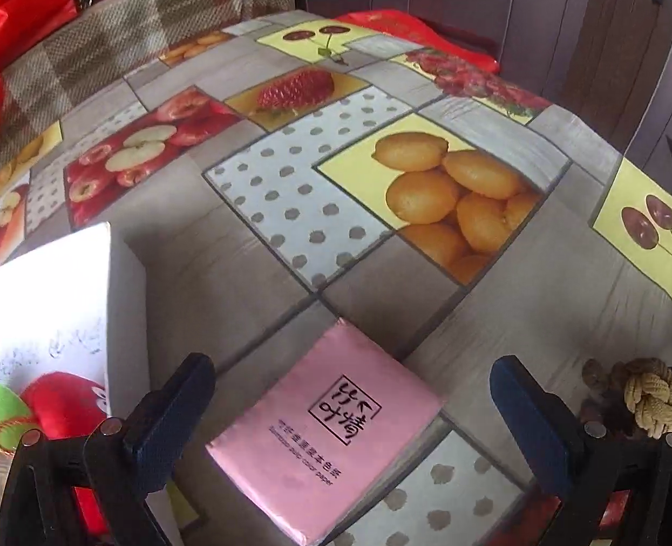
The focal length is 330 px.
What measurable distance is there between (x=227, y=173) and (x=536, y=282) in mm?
199

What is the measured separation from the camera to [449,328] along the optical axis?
0.14 m

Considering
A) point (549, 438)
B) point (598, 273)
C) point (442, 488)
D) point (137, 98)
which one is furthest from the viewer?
point (137, 98)

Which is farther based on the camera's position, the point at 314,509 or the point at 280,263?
the point at 280,263

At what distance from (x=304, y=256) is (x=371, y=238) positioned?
0.120ft

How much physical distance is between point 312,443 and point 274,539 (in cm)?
5.4

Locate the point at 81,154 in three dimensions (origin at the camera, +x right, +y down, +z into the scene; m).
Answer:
(-0.257, -0.117, 0.245)

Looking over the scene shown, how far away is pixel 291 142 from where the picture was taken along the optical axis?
8.59 inches

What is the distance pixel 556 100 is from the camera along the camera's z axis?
40.2cm

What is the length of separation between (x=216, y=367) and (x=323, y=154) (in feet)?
0.48

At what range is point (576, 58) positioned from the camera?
26.3 centimetres

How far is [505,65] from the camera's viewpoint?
1.496 feet

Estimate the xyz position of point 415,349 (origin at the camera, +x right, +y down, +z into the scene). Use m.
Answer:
(0.035, 0.034, 0.141)

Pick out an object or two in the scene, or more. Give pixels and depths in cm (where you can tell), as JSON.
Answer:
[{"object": "dark wooden door", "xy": [598, 24]}, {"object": "red plush toy", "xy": [68, 403]}, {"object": "pink tissue pack", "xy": [326, 436], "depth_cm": 9.8}, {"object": "white box", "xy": [33, 325]}]

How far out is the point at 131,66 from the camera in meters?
0.40

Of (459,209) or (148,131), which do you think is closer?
(459,209)

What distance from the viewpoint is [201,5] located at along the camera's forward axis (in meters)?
0.38

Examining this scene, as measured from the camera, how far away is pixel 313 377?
0.357 ft
